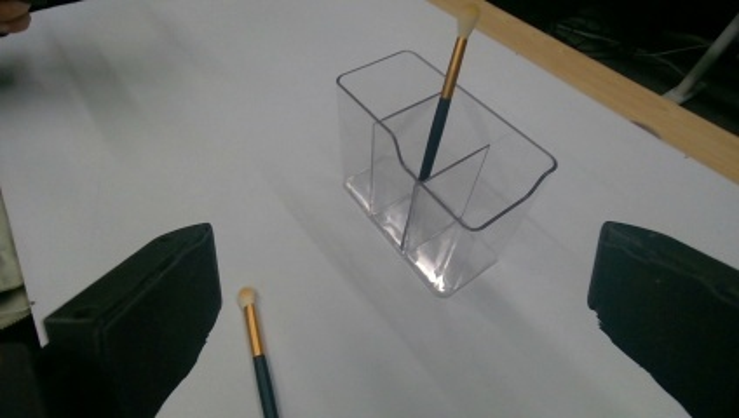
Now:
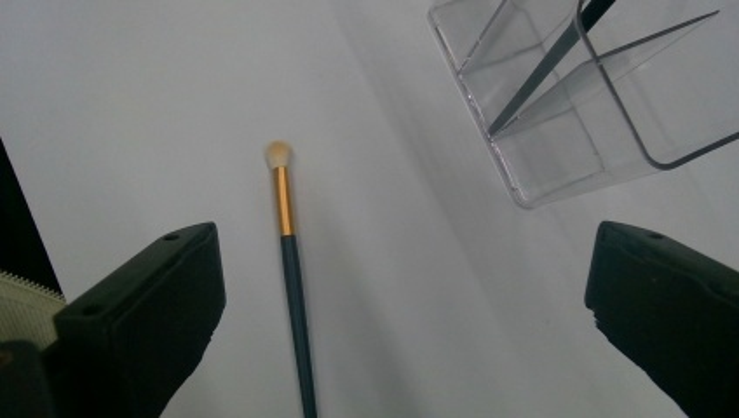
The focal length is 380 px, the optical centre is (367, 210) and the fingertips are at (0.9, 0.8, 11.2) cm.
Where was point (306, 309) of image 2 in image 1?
out of view
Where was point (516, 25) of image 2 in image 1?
[394, 174]
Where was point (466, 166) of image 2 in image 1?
[391, 277]
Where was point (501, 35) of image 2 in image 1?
[387, 185]
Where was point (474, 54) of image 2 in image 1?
[375, 201]
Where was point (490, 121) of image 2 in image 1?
[400, 240]
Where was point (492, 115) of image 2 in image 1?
[400, 238]
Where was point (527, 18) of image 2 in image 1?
[397, 168]
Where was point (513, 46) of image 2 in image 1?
[402, 190]
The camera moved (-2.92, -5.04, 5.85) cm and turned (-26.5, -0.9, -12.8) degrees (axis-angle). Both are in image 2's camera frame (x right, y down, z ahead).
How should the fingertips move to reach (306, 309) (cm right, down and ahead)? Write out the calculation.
In image 1: out of view, so can't triangulate
Depth by eye ≈ 18.5 cm
Right of the camera = (x - centre x) * depth / focal length = (306 - 367) * 18.5 / 380 = -3.0 cm
Down from the camera = (y - centre y) * depth / focal length = (309 - 210) * 18.5 / 380 = 4.8 cm
Offset = (right, down, depth) - fingertips = (-3.0, 4.8, 18.5) - (0.9, 0.8, 11.2) = (-3.9, 4.0, 7.3) cm
Between the fingers? no
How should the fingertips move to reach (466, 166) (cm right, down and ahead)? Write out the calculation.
In image 1: (391, 277)
Lens distortion: small
With the camera's turn undone = (391, 277) rotated by (26.5, 0.9, 12.8) degrees = (402, 104)
Disparity in x = 402 - 466 = -64 px
Pixels from centre = 402 - 367 = 35 px
Depth = (focal length * move right - pixels from centre * move ahead) / disparity = (380 * (-2.92) - 35 * 5.85) / (-64) = (-1109.6 - 204.75) / (-64) = -1314.35 / (-64) = 20.5 cm
Right of the camera = (x - centre x) * depth / focal length = (466 - 367) * 20.5 / 380 = 5.3 cm
Down from the camera = (y - centre y) * depth / focal length = (166 - 210) * 20.5 / 380 = -2.4 cm
Offset = (right, down, depth) - fingertips = (5.3, -2.4, 20.5) - (0.9, 0.8, 11.2) = (4.4, -3.2, 9.3) cm
Between the fingers? no
